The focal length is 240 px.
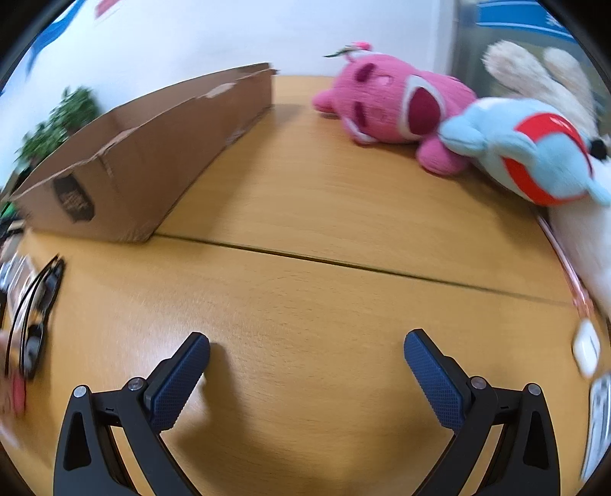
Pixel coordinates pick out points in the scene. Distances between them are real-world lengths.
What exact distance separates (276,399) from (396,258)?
0.105m

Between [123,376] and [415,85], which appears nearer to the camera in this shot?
[123,376]

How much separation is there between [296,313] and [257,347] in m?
0.027

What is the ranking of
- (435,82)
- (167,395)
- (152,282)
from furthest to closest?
1. (435,82)
2. (152,282)
3. (167,395)

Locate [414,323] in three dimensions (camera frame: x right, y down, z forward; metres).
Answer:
(0.057, 0.031, 0.113)

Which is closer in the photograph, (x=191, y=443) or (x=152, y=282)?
(x=191, y=443)

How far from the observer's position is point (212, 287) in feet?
0.422

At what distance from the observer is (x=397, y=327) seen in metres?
0.112

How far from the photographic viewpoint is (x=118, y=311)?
118 mm

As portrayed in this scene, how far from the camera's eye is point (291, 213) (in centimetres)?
16.2

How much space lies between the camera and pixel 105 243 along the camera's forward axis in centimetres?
15.4

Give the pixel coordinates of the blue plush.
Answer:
(534, 152)

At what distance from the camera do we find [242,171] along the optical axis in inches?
7.82

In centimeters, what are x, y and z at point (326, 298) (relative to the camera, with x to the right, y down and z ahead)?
(1.1, 1.8, 12.4)

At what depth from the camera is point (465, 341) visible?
4.07 inches

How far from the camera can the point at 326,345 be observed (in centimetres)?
10.9

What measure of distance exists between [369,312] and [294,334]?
4.0cm

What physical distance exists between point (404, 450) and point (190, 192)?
0.237 meters
